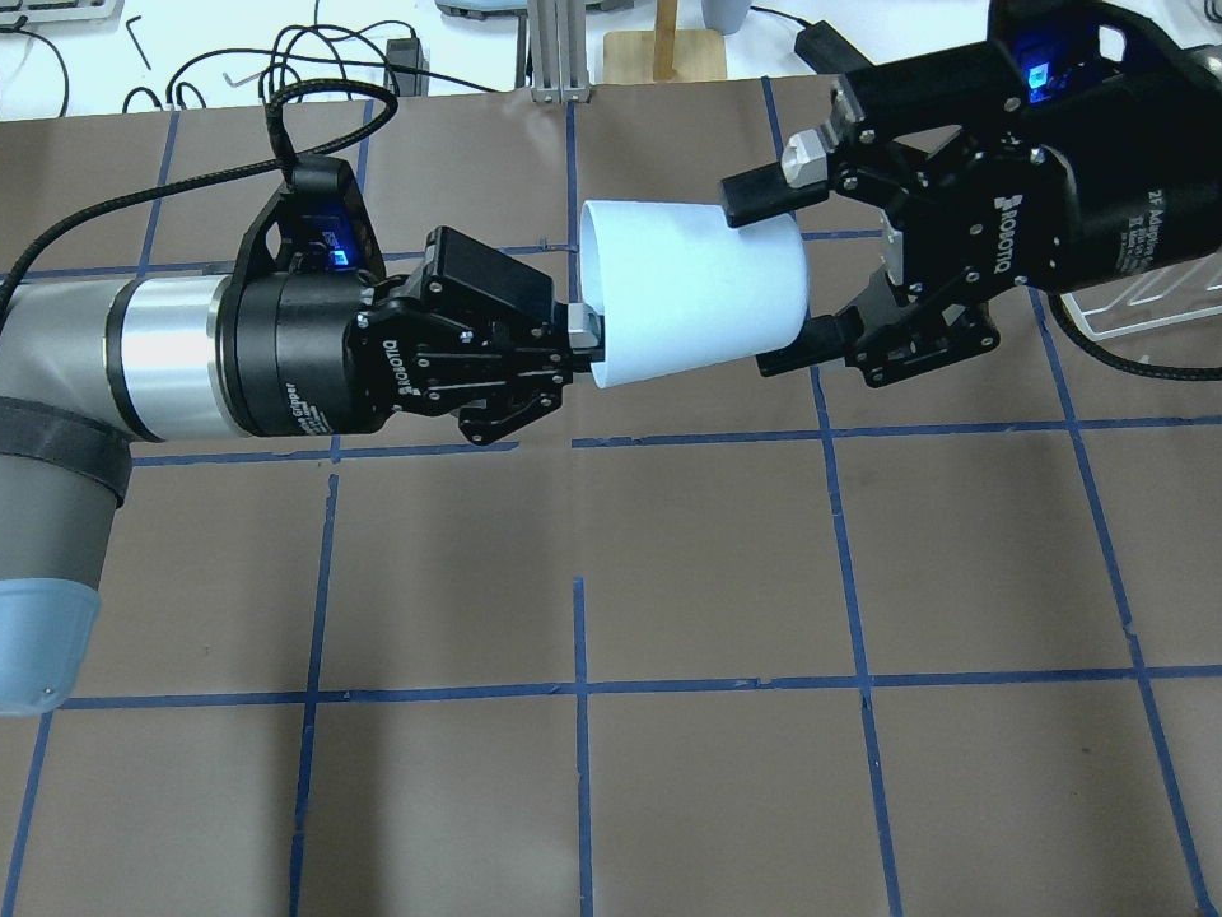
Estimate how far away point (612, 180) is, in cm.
102.0
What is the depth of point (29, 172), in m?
1.08
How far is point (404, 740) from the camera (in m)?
0.77
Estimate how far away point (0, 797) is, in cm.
77.2
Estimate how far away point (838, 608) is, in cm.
80.2
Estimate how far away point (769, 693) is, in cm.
77.5
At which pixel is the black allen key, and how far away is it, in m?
(133, 36), 1.283 m
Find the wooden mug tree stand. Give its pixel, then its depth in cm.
(667, 52), 116.1 cm
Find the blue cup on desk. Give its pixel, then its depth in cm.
(723, 17), 118.1 cm
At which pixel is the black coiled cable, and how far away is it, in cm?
(299, 43), 122.8 cm
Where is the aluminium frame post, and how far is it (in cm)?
(559, 28), 97.0 cm
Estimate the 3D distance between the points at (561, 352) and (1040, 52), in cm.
23.3
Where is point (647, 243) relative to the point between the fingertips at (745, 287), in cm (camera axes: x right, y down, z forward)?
-4.4, -1.2, -2.7
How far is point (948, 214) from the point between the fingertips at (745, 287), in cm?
8.2
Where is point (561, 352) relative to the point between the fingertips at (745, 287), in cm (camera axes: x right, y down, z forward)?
-7.7, 2.5, 1.9
